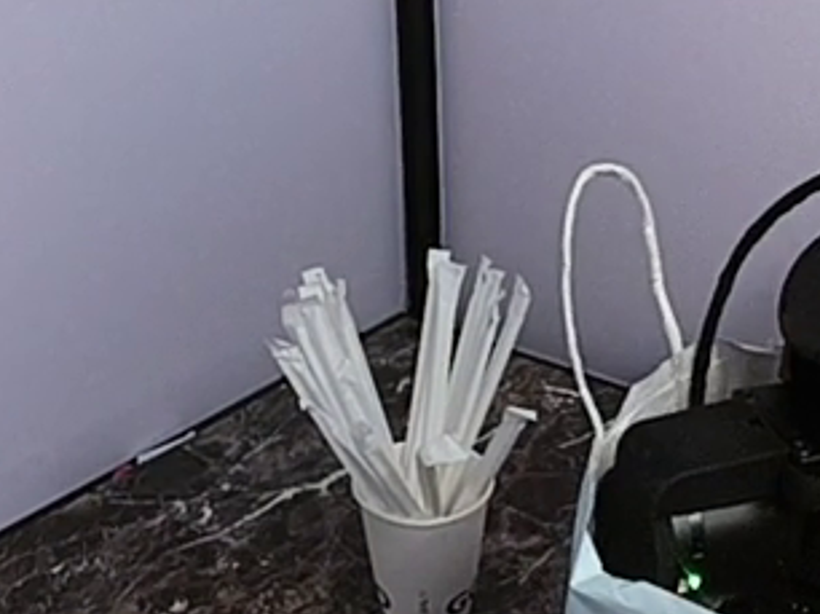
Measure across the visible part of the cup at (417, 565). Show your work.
Actual span: about 6.6 cm
Edges: (374, 571), (477, 558)
Span in pixels = sqrt((477 - 374)^2 + (571 - 558)^2) = 104 px
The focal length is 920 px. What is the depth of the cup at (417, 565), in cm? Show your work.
Depth = focal length * actual span / span in pixels = 920 * 6.6 / 104 = 58.4 cm
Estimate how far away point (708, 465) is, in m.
0.287
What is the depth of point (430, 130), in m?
1.007
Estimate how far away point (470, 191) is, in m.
1.017
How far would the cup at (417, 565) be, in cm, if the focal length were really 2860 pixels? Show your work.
Depth = focal length * actual span / span in pixels = 2860 * 6.6 / 104 = 181.5 cm
